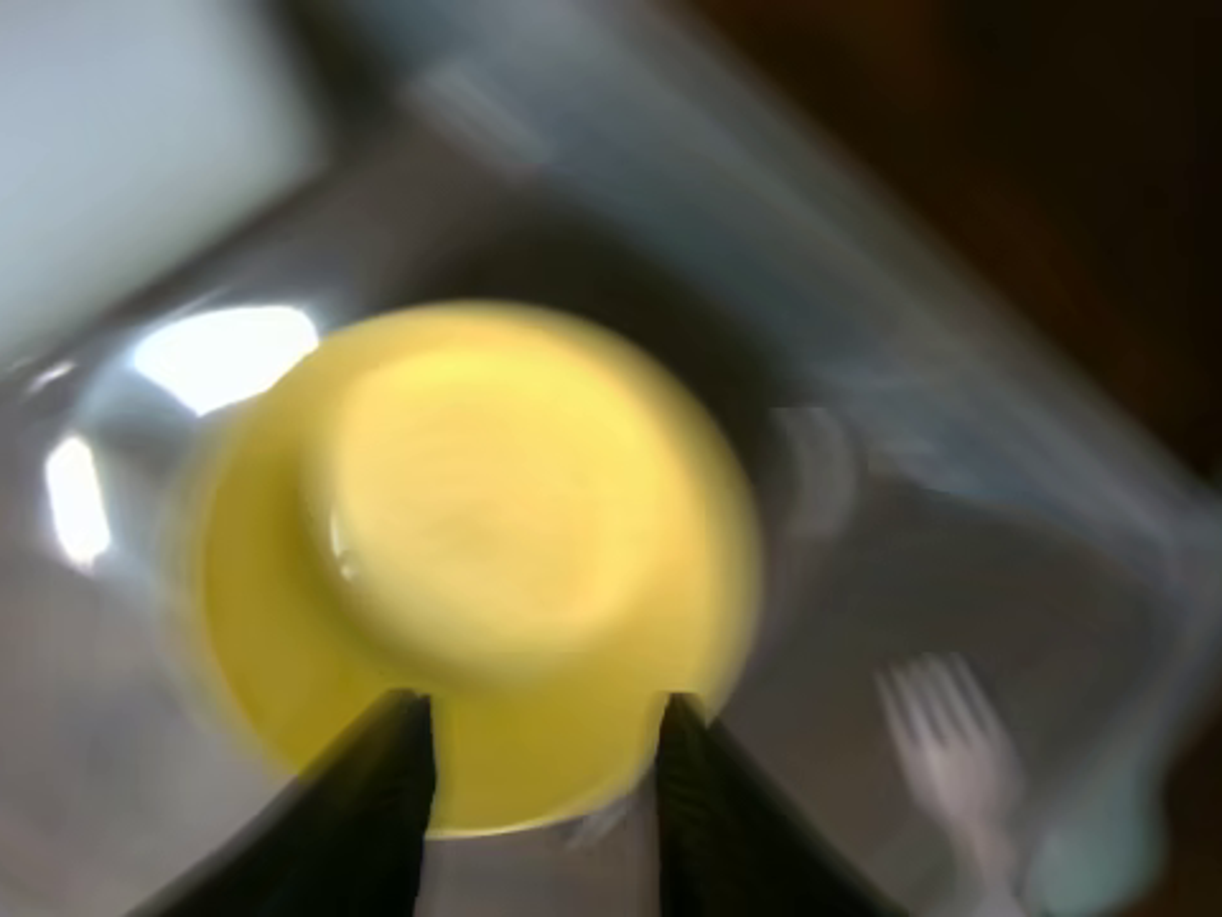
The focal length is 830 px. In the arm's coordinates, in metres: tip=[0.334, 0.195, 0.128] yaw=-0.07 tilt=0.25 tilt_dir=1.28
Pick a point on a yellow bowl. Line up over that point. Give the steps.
Yellow bowl: pixel (477, 533)
Going straight down, the gripper lands at: (510, 507)
Error right in the picture ≈ -0.008 m
Error up in the picture ≈ -0.008 m
Picture right, in the arm's axes = (cos(yaw), sin(yaw)) = (cos(-0.07), sin(-0.07)) = (0.998, -0.070)
Picture up, in the arm's axes = (-sin(yaw), cos(yaw)) = (0.070, 0.998)
Move = error right * picture right + error up * picture up = -0.008 * (0.998, -0.070) + (-0.008) * (0.070, 0.998) = (-0.009, -0.007) m
New position = tip + move = (0.334, 0.195) + (-0.009, -0.007) = (0.325, 0.188) m
Distance to move = sqrt((-0.009)^2 + (-0.007)^2) = 0.011 m
Lined up already (within 0.02 m)? 0.011 < 0.02, so yes
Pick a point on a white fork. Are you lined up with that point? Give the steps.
White fork: pixel (963, 767)
Going straight down, the gripper lands at: (510, 507)
Error right in the picture ≈ 0.141 m
Error up in the picture ≈ -0.088 m
Picture right, in the arm's axes = (cos(yaw), sin(yaw)) = (cos(-0.07), sin(-0.07)) = (0.998, -0.070)
Picture up, in the arm's axes = (-sin(yaw), cos(yaw)) = (0.070, 0.998)
Move = error right * picture right + error up * picture up = 0.141 * (0.998, -0.070) + (-0.088) * (0.070, 0.998) = (0.135, -0.098) m
New position = tip + move = (0.334, 0.195) + (0.135, -0.098) = (0.469, 0.097) m
Distance to move = sqrt(0.135^2 + (-0.098)^2) = 0.167 m
Lined up (within 0.02 m)? 0.167 >= 0.02, so no
